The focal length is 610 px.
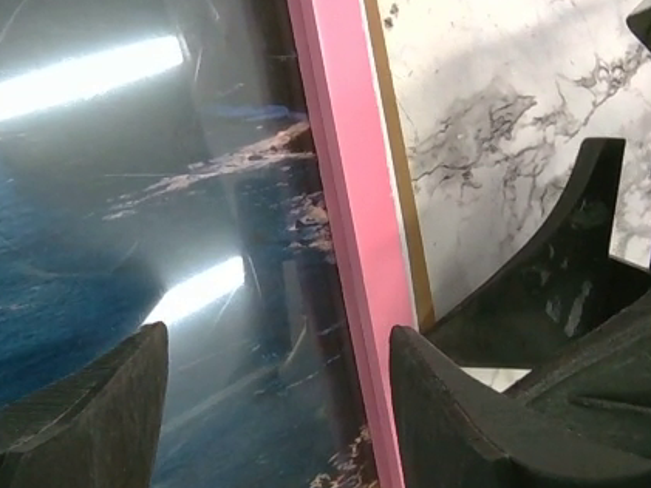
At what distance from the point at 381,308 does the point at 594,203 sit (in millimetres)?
104

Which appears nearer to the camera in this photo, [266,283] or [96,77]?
[96,77]

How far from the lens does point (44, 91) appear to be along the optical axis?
0.543 feet

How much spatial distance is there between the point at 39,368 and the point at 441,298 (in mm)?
175

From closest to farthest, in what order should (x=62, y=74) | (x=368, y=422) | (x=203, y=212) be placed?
(x=62, y=74), (x=203, y=212), (x=368, y=422)

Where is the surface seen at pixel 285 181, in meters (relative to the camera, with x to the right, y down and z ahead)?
(-0.014, -0.022, 0.215)

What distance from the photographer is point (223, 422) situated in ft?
0.67

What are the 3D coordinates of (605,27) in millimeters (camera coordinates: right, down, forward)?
(161, -125, 356)

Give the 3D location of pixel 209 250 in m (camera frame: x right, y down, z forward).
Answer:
(-0.038, 0.002, 0.198)

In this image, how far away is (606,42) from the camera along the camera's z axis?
358mm

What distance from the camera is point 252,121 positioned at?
0.677ft

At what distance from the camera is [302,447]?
0.22 metres

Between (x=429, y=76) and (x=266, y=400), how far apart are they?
155 mm

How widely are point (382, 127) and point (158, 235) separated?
0.293ft

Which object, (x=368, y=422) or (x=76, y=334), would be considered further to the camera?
(x=368, y=422)

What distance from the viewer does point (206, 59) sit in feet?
0.64

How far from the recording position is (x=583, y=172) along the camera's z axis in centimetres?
25.5

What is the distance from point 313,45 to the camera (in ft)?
0.68

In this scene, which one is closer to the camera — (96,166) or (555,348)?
(96,166)

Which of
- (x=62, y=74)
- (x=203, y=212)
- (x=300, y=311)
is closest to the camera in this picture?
(x=62, y=74)

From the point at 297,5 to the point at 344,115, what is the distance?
4.0 cm

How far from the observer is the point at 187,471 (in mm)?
197

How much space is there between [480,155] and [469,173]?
12mm
